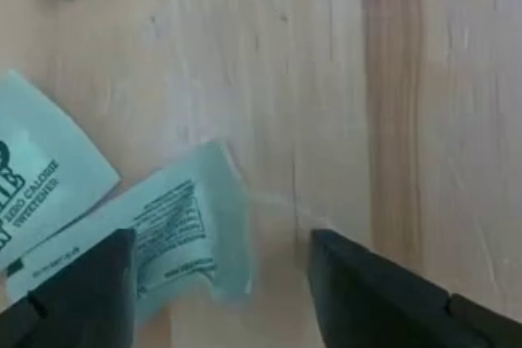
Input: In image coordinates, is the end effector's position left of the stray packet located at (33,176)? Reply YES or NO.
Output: NO.
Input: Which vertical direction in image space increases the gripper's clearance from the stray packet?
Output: Down.
